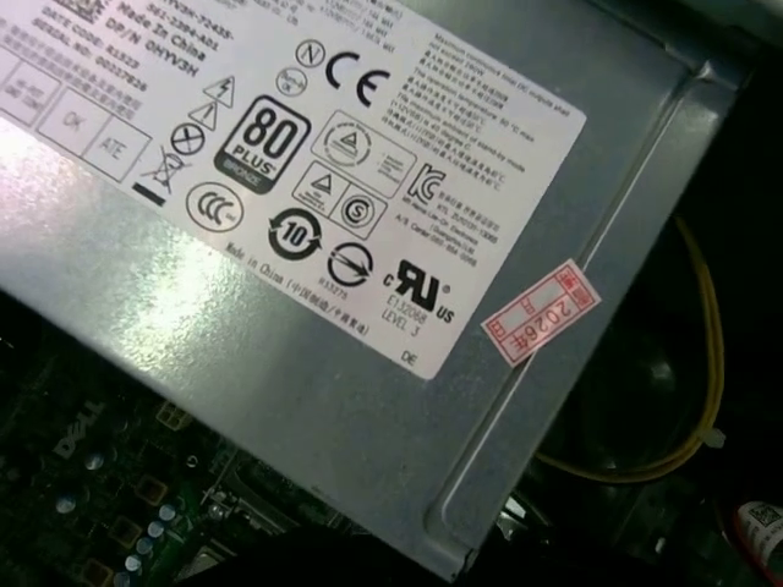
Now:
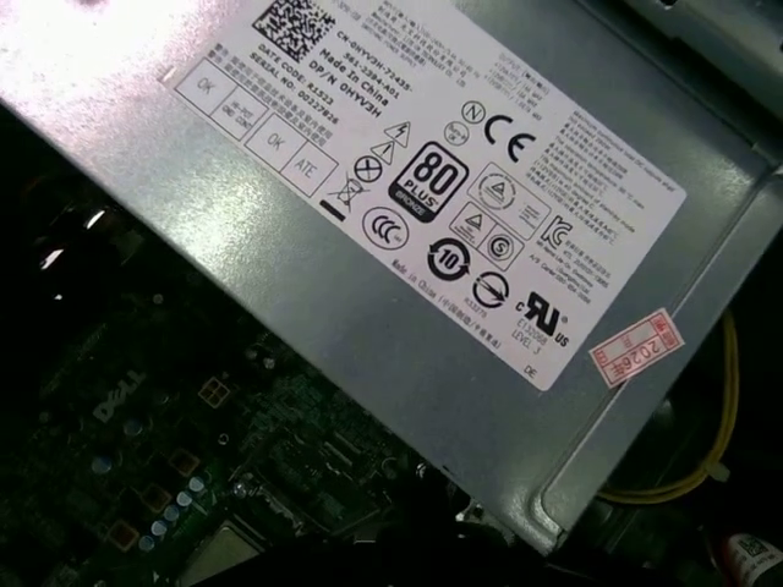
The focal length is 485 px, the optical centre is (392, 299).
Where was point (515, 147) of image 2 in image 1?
[366, 88]
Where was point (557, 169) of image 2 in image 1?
[420, 107]
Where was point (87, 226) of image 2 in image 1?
hidden
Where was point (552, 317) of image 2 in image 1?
[430, 288]
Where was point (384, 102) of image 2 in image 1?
[201, 56]
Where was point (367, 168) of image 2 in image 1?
[186, 138]
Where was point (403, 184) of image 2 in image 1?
[231, 151]
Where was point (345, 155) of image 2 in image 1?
[159, 127]
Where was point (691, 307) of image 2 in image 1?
[606, 254]
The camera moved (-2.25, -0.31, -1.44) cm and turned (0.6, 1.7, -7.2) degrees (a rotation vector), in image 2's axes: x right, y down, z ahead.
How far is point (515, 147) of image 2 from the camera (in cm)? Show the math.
Same point in image 1: (366, 88)
Lens distortion: small
With the camera's turn undone = (366, 88) rotated by (-0.6, -1.7, 7.2) degrees = (378, 91)
Disparity in x = 378 − 515 = -137 px
Pixels from centre = 378 − 392 = -14 px
Depth = (focal length × move right − pixels from centre × move ahead) ÷ disparity = (485 × (-2.25) − (-14) × (-1.44)) ÷ (-137) = (-1091.25 − 20.16) ÷ (-137) = -1111.41 ÷ (-137) = 8.1 cm
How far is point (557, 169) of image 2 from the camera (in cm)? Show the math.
Same point in image 1: (420, 107)
Lens distortion: small
With the camera's turn undone = (420, 107) rotated by (-0.6, -1.7, 7.2) degrees = (429, 117)
Disparity in x = 429 − 557 = -128 px
Pixels from centre = 429 − 392 = 37 px
Depth = (focal length × move right − pixels from centre × move ahead) ÷ disparity = (485 × (-2.25) − 37 × (-1.44)) ÷ (-128) = (-1091.25 − (-53.28)) ÷ (-128) = -1037.97 ÷ (-128) = 8.1 cm
